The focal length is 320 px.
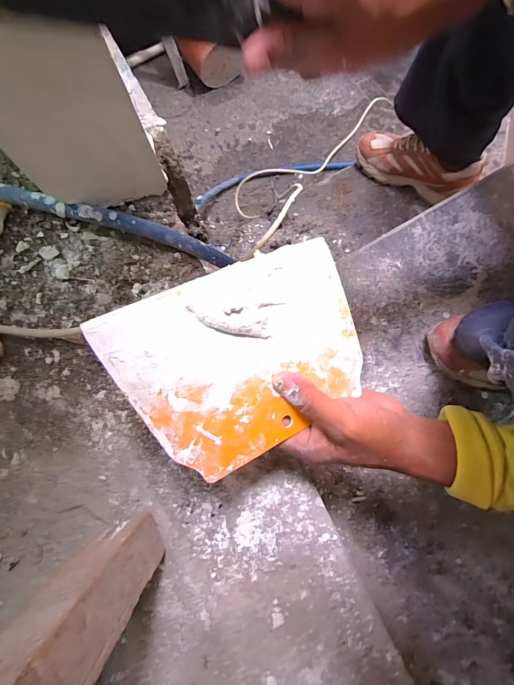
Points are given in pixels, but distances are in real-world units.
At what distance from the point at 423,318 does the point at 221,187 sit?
0.806 meters

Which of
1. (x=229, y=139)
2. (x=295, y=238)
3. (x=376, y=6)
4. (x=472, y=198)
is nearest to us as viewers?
(x=376, y=6)

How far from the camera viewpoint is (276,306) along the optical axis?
27.1 centimetres

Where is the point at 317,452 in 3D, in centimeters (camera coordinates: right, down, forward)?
(4.9, 8.9, 25.8)

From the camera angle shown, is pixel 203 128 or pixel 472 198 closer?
pixel 472 198

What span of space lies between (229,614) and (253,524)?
0.070 meters

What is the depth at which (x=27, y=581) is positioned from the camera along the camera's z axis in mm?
295

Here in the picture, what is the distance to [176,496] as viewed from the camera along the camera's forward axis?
310mm

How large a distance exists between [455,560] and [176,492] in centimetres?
37.5

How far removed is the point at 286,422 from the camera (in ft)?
0.870

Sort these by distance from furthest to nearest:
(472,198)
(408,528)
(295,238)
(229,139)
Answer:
(229,139) → (295,238) → (472,198) → (408,528)

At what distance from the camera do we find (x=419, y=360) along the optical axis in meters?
0.480

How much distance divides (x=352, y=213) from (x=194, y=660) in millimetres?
835

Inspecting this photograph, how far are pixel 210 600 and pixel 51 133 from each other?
43.0cm

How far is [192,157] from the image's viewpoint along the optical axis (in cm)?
109.5

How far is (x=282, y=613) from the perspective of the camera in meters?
0.274

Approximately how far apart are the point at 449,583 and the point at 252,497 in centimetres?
30.7

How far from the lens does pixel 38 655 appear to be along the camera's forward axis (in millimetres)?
153

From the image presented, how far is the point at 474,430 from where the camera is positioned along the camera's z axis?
27.0cm

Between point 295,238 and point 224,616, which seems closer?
point 224,616

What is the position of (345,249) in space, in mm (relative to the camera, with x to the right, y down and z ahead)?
(211, -222, 757)

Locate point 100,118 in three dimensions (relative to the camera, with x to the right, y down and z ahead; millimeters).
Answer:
(-141, -201, 285)

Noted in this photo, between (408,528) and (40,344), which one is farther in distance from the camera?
(408,528)
